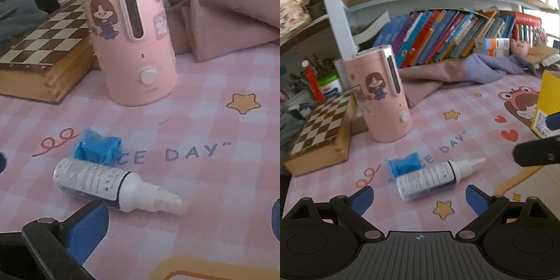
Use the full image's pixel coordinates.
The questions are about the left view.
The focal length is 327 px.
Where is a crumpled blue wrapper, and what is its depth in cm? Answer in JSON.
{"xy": [97, 148], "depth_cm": 29.1}
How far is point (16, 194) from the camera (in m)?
0.29
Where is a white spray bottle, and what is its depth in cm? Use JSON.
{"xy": [112, 186], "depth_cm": 24.8}
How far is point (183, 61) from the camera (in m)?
0.42
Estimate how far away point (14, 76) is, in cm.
38.6
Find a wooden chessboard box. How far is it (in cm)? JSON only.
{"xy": [47, 59], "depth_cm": 38.1}
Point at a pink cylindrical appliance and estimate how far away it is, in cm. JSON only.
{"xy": [129, 28], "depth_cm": 29.6}
